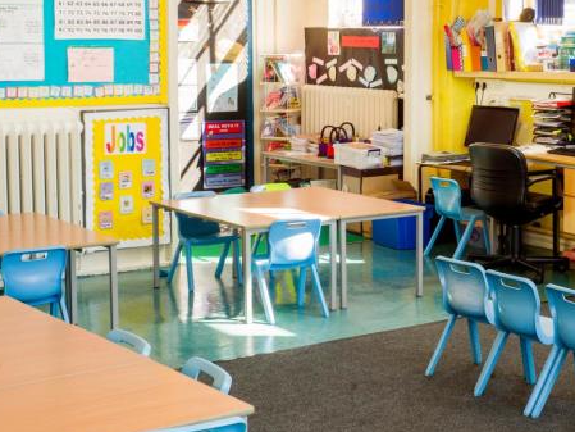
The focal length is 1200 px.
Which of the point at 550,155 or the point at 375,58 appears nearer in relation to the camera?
the point at 550,155

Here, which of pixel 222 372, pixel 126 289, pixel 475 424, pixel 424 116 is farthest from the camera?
pixel 424 116

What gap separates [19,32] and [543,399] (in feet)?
15.3

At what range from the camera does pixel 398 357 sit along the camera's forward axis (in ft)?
21.6

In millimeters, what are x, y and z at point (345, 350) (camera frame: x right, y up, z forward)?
(325, -754, 6748)

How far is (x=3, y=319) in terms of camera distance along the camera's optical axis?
4816 mm

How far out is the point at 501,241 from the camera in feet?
30.1

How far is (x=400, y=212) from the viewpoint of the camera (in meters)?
7.67

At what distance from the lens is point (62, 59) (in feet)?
28.2

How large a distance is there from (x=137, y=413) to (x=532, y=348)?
11.4ft

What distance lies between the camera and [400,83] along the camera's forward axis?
10.4m

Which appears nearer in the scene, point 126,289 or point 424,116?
point 126,289

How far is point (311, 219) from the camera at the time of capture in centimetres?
725

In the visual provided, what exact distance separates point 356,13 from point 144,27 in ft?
10.7

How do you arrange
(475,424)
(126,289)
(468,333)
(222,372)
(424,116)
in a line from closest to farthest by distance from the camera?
(222,372), (475,424), (468,333), (126,289), (424,116)

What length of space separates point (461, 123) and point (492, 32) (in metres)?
0.99

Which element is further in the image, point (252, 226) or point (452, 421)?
point (252, 226)

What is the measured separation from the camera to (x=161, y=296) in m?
8.22

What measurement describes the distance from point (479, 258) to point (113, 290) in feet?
10.5

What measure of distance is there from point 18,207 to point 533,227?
4002 millimetres

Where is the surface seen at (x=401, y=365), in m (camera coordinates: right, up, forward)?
(0.61, -0.80, 6.43)

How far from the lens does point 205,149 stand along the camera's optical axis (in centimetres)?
1162

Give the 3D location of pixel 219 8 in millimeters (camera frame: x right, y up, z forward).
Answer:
(-646, 1987, 11545)
